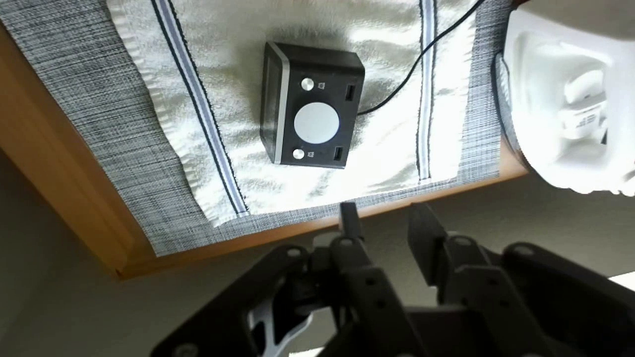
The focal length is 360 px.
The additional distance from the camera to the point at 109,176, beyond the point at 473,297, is 12.1 in.
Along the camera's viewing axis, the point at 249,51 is 13.3 in out.
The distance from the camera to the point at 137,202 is 16.7 in.
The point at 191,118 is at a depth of 14.4 in.
